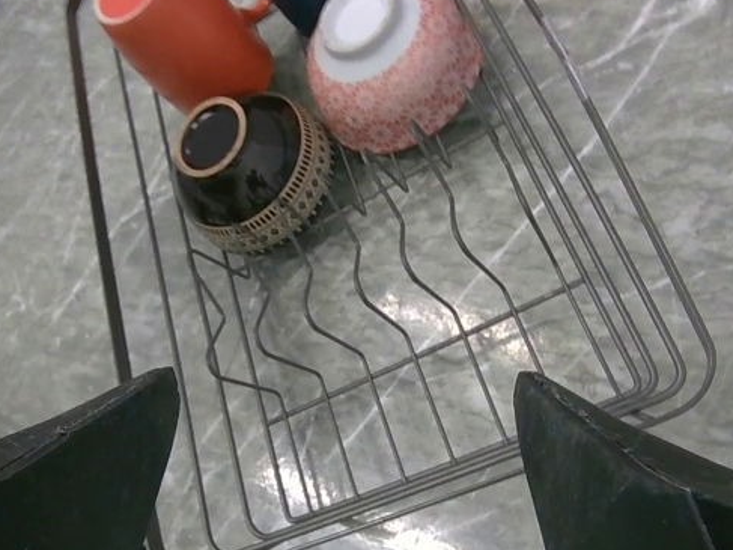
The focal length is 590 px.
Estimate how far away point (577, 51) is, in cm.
36.5
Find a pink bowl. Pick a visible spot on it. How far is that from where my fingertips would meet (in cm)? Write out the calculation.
Where the fingertips would meet: at (342, 384), depth ≈ 14.9 cm
Pink bowl: at (393, 64), depth ≈ 33.4 cm
Forward = object depth - fingertip depth = 33.4 - 14.9 = 18.5 cm
Right of the fingertips ≈ 2.2 cm
Down from the fingertips ≈ -15.8 cm
Straight-line distance = √(forward² + right² + down²) = √(18.5² + 2.2² + (-15.8)²) = 24.4 cm
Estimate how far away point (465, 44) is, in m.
0.34
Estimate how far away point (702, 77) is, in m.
0.33
